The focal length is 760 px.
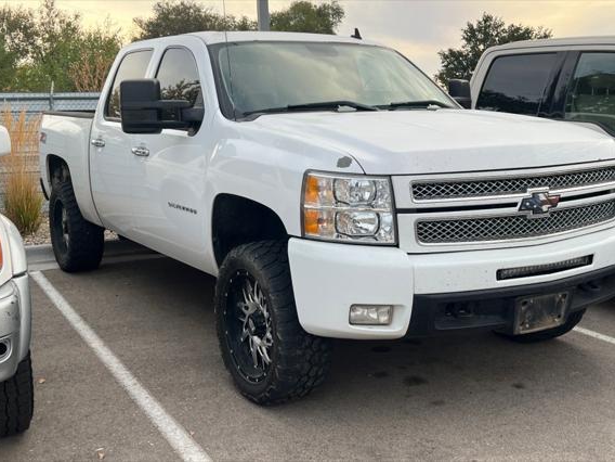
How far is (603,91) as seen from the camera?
576cm

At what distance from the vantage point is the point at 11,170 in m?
8.63

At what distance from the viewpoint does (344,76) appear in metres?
4.84

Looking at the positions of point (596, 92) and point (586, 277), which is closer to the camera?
point (586, 277)

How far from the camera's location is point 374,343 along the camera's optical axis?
4.93 m

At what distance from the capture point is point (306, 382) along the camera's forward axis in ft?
12.4

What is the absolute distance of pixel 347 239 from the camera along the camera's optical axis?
3.40 meters

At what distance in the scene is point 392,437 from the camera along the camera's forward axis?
3.62 meters

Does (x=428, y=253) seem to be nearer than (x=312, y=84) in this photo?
Yes

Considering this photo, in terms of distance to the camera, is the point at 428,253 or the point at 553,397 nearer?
the point at 428,253

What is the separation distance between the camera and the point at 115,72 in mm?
6212

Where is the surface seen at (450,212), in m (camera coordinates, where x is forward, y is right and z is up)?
(3.42, 0.65, 0.09)

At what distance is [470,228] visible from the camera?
3.51 m

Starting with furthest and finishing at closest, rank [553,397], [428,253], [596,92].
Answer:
1. [596,92]
2. [553,397]
3. [428,253]

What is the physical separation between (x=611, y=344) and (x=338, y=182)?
2569 mm

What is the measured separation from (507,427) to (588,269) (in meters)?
0.88

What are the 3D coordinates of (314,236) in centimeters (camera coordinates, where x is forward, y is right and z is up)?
(346, 3, -3)

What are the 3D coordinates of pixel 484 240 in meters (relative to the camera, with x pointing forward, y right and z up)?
(3.52, 0.82, -0.04)

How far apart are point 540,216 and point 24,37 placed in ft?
156

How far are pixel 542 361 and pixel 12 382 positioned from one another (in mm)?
2985

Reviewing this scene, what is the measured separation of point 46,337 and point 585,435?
3.45m

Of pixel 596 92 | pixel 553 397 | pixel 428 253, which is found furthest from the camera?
pixel 596 92

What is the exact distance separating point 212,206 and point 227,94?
0.70m
